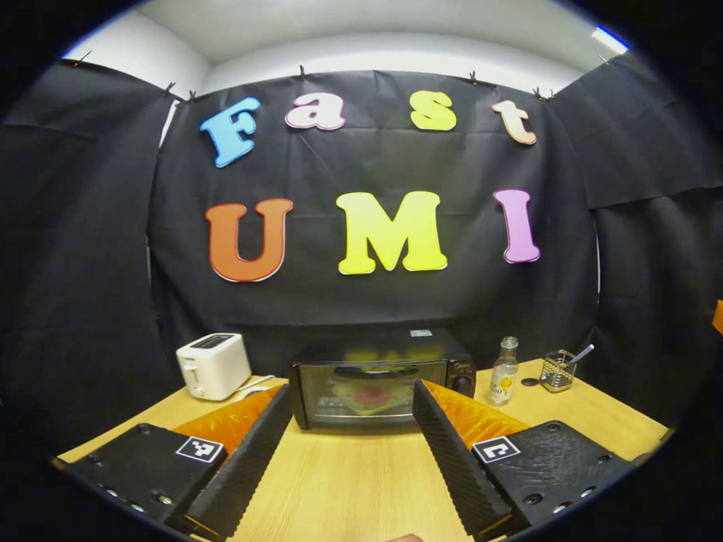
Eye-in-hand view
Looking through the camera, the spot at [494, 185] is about 765 mm away.
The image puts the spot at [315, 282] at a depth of 757 mm.
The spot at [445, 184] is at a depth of 806 mm.
